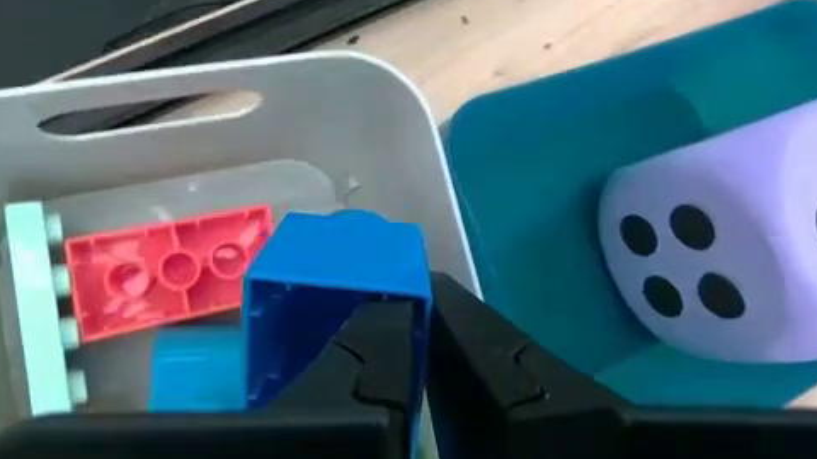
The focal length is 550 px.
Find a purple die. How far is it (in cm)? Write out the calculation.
Position in the image: (758, 250)
Opposite edges: (745, 124), (745, 362)
Span in the image = 362 - 124 = 238 px
True span ≈ 8.2 cm
Distance from the camera = focal length · true span / span in the image = 550 · 8.2 / 238 = 18.9 cm
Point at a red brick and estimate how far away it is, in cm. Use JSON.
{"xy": [167, 266], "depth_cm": 17.5}
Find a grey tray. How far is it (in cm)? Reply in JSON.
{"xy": [145, 85], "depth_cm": 13.2}
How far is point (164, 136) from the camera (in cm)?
16.1
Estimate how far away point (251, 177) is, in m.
0.21
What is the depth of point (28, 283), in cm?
15.5
